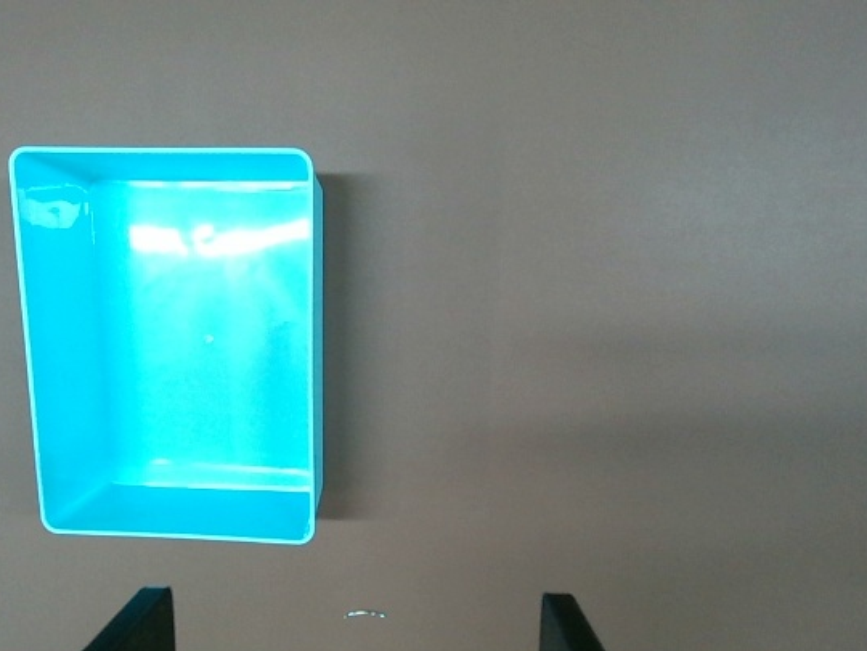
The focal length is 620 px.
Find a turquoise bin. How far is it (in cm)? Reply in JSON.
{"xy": [170, 264], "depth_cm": 58.9}
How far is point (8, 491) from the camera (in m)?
0.638
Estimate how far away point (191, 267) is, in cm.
58.9
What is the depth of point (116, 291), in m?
0.595
